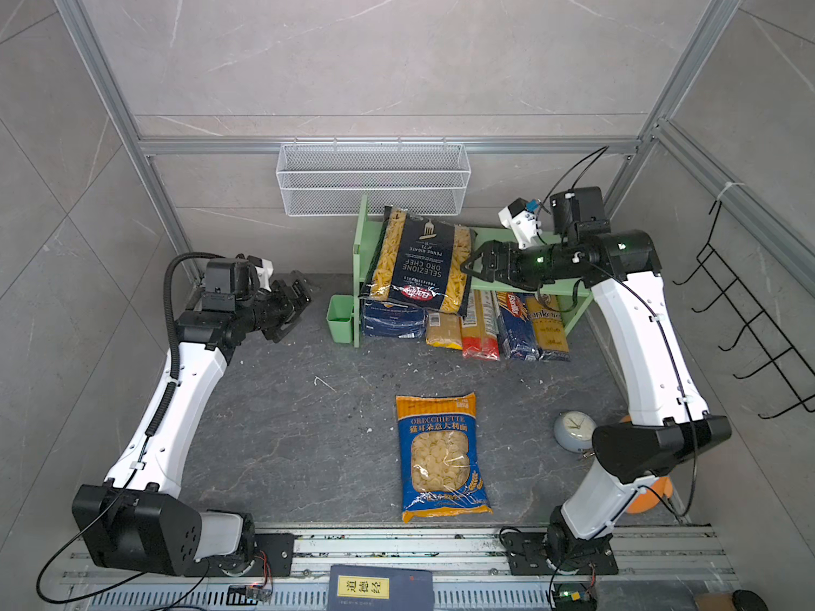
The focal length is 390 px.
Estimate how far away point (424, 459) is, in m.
0.831
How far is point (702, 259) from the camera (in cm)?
79.2
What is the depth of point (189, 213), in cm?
110.8
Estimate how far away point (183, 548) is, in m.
0.432
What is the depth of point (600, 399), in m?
0.962
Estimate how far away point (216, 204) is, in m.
1.070
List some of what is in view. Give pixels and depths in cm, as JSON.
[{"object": "black wire hook rack", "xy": [709, 258], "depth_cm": 78.0}]
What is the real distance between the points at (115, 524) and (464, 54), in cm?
96.0
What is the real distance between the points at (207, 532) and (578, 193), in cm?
69.5
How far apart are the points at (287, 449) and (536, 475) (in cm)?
54.6
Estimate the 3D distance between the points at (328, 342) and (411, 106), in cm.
60.9
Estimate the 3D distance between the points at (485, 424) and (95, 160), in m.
1.021
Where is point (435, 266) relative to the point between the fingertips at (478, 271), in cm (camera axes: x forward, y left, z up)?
5.4, 7.0, 1.6
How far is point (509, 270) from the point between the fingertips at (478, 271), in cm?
11.2
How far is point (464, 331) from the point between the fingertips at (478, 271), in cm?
21.7
